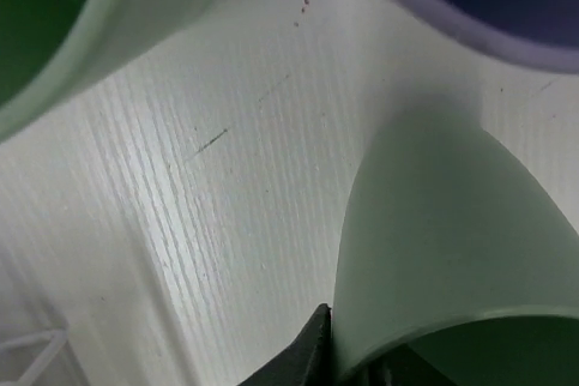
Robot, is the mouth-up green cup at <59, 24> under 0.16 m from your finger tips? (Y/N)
Y
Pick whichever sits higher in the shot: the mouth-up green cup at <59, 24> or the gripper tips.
the mouth-up green cup at <59, 24>
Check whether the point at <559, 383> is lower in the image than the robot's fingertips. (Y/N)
Y
